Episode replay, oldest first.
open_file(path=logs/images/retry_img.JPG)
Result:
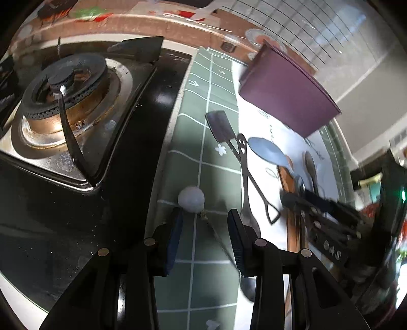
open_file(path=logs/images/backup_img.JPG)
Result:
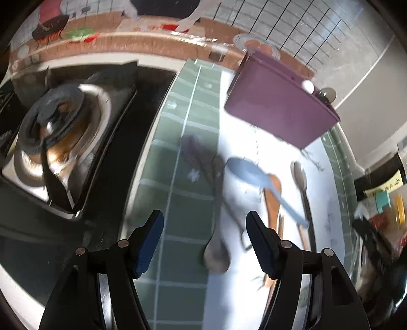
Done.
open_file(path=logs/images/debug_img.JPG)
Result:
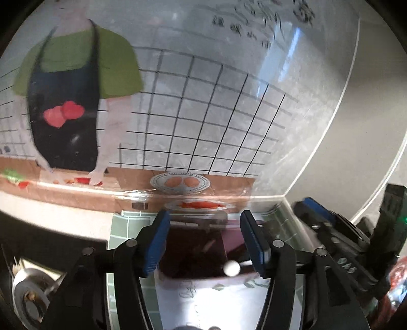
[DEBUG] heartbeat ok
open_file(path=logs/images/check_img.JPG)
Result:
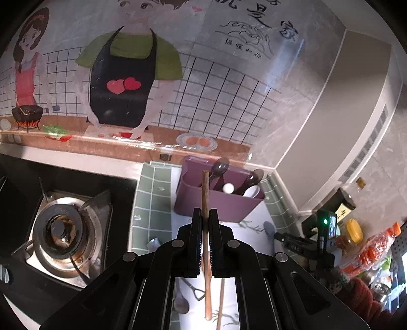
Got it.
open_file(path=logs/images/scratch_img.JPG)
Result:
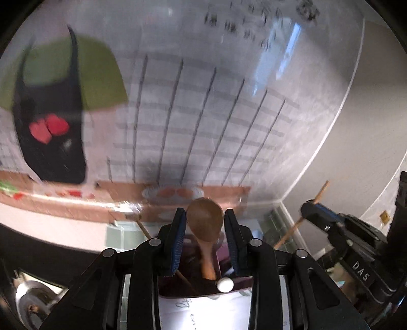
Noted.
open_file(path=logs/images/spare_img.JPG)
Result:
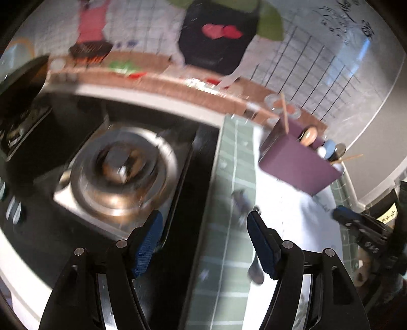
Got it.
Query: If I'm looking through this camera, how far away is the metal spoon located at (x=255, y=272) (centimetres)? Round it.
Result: 19
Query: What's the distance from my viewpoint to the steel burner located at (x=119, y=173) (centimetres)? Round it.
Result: 19
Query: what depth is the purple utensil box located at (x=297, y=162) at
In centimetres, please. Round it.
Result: 26
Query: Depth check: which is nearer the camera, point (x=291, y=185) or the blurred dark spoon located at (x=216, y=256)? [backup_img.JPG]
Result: blurred dark spoon located at (x=216, y=256)
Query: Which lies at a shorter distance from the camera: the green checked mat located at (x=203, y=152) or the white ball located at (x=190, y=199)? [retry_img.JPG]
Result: white ball
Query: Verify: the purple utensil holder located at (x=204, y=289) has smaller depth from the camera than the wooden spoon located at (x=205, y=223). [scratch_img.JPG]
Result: no
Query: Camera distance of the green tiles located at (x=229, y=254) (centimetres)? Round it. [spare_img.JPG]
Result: 20
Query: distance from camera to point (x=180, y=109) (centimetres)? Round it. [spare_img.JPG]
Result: 36
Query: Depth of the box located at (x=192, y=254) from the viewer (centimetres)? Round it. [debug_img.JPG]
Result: 19
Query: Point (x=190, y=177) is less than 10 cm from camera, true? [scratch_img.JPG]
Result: no
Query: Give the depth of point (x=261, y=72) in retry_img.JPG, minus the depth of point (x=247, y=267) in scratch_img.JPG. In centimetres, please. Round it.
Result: 12
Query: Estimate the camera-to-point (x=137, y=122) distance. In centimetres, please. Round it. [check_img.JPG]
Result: 36
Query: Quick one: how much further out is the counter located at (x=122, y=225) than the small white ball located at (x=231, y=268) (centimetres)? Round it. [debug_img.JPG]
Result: 11
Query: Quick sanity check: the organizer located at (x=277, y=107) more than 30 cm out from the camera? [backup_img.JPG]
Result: no
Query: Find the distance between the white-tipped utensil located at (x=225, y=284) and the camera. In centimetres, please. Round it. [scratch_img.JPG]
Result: 16
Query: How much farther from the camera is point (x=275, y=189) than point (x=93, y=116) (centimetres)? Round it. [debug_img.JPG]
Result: 22
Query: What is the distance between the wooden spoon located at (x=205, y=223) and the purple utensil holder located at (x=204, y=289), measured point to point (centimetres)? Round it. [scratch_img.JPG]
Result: 11
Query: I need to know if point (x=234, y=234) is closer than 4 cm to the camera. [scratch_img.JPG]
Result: no
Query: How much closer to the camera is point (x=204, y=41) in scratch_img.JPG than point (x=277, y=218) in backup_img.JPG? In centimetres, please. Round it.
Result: 5
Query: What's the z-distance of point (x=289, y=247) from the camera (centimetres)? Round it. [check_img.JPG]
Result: 26
